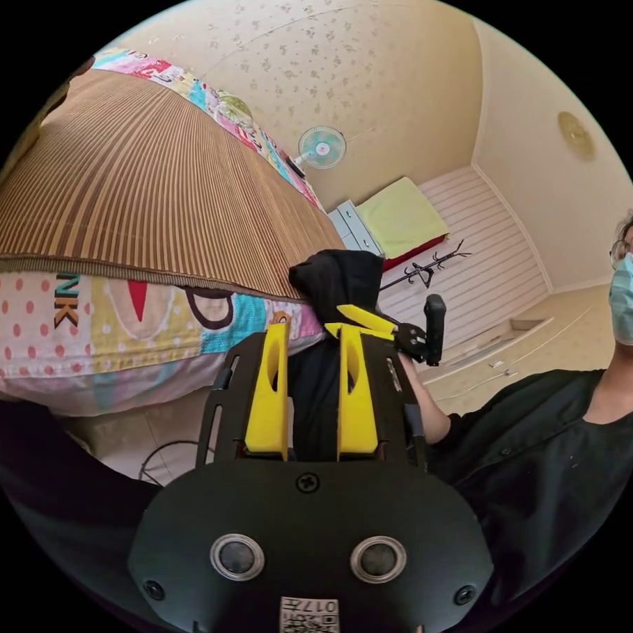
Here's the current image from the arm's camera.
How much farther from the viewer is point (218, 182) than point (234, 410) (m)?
0.307 metres
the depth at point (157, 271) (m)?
0.168 metres
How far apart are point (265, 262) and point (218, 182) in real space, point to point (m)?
0.245 metres
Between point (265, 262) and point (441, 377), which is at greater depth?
point (441, 377)
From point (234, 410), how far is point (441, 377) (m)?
2.050 metres
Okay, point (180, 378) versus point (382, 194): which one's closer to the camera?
point (180, 378)
